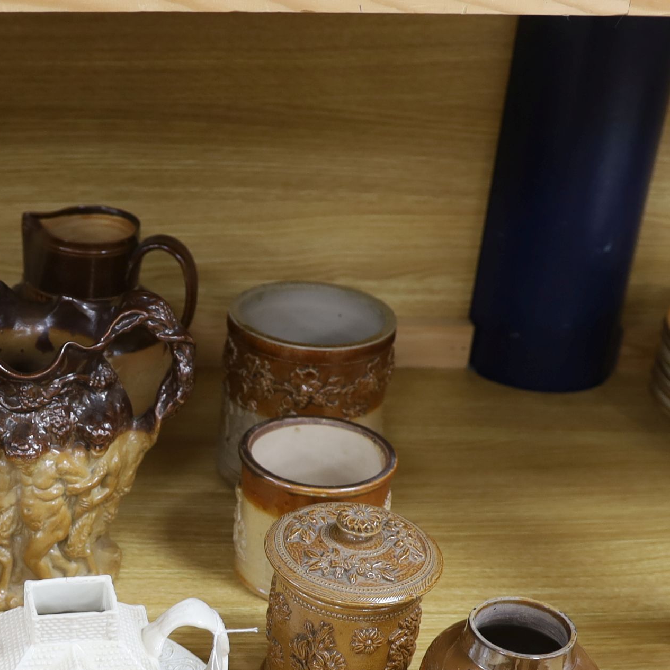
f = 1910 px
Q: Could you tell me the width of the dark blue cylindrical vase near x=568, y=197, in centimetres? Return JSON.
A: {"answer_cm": 12.9}
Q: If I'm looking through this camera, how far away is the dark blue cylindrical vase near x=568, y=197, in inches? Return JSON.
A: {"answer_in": 63.3}
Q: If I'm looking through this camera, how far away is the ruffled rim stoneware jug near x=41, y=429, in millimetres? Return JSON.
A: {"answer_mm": 1317}
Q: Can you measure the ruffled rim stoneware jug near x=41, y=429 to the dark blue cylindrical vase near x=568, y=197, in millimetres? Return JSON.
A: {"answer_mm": 568}
